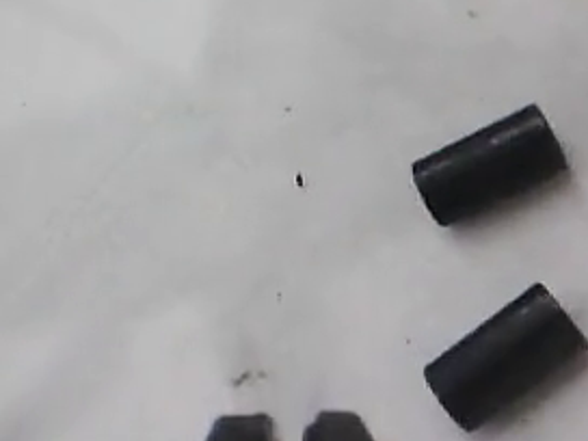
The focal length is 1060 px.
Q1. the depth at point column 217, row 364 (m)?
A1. ~0.277 m

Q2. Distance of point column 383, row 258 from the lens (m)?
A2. ~0.266 m

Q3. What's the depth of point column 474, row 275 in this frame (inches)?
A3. ~10.0 in

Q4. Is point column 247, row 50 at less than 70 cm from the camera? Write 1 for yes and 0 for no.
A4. 1

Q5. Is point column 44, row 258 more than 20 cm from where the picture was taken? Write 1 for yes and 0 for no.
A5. 1

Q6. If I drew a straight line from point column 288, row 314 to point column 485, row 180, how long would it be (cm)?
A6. ~6.3 cm

